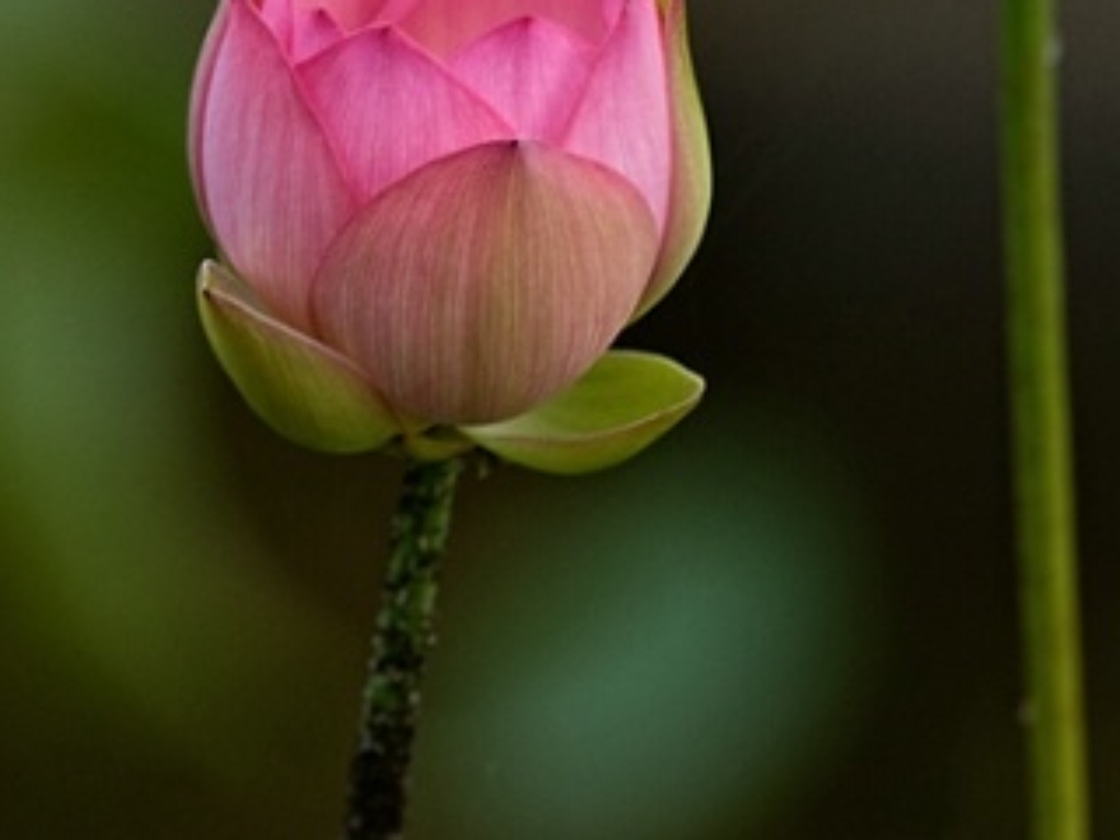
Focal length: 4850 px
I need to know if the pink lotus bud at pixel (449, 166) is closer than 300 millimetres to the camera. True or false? false
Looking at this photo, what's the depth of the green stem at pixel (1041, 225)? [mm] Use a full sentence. The green stem at pixel (1041, 225) is at a depth of 861 millimetres.
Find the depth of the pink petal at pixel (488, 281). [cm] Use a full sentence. The distance between the lens and the pink petal at pixel (488, 281) is 76.0 centimetres.
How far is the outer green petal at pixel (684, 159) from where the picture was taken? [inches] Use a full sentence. From where the picture was taken, the outer green petal at pixel (684, 159) is about 31.0 inches away.
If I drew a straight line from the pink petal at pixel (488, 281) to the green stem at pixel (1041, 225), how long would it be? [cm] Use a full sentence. The distance of the pink petal at pixel (488, 281) from the green stem at pixel (1041, 225) is about 14.7 centimetres.
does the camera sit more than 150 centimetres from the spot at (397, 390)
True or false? false
